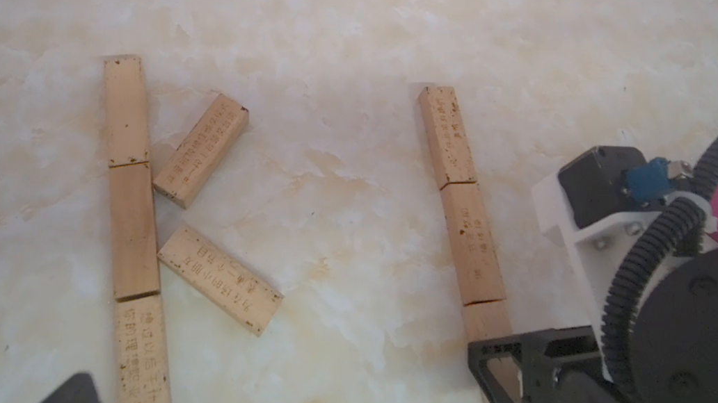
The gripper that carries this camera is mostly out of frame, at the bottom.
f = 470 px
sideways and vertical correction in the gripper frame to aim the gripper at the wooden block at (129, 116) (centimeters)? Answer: 13.1 left / 4.2 down
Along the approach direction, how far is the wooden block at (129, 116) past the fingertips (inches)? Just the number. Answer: 8.6
